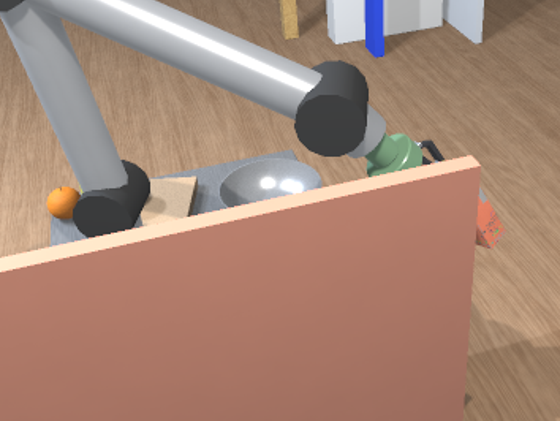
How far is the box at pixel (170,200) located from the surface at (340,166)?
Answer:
1.30 meters.
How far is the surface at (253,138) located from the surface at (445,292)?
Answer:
2.14 meters.
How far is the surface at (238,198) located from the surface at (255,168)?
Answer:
0.07 meters.
